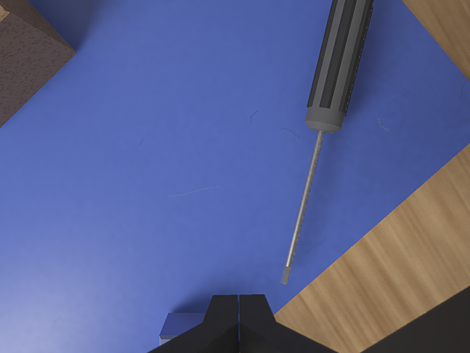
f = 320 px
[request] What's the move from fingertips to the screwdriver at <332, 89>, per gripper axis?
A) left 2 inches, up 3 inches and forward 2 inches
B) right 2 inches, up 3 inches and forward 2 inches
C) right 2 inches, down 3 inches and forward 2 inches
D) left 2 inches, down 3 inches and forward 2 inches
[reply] B)
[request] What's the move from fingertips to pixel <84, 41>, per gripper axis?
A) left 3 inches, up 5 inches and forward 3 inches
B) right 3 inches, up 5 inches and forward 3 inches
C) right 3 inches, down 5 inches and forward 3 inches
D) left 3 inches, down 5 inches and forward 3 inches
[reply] A)
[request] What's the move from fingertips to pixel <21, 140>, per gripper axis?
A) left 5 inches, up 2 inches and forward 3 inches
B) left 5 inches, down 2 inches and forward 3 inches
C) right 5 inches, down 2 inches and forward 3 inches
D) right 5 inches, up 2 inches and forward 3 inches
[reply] A)
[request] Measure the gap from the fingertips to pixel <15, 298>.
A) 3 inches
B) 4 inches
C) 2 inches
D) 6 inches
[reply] D)
